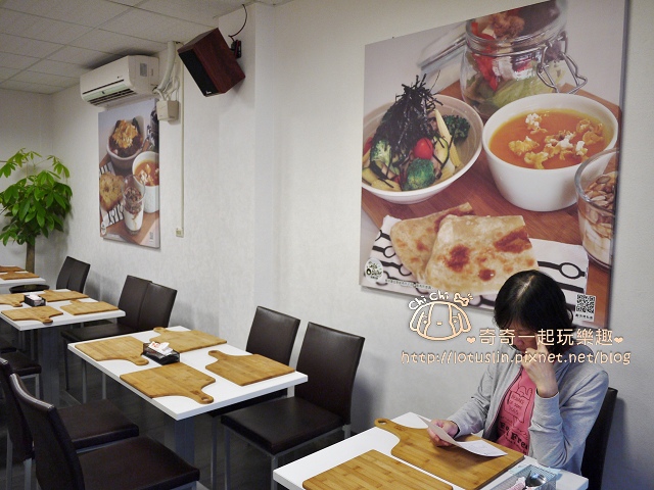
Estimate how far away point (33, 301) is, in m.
3.809
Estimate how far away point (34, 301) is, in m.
3.809
